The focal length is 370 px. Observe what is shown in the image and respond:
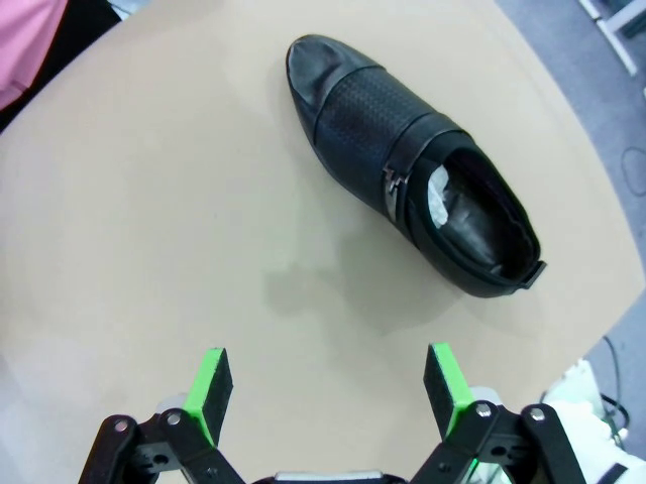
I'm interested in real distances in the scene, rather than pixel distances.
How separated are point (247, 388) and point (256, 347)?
0.043m

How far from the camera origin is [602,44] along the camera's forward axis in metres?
1.210

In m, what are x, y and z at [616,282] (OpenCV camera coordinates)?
(0.335, 0.038, 0.324)

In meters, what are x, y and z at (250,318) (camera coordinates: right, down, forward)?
(-0.064, 0.061, 0.319)

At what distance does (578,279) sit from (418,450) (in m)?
0.244

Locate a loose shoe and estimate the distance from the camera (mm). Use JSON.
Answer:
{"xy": [414, 166], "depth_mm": 226}

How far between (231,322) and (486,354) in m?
0.243

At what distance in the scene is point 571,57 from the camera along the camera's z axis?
1.212 m

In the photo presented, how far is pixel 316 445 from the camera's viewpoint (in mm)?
323

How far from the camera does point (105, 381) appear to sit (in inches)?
12.51

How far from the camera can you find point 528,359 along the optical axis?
324 millimetres

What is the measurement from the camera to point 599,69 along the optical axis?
1.212 m

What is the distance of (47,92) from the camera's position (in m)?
0.308

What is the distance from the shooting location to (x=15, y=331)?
12.37 inches

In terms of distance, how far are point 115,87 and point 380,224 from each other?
30.1 centimetres
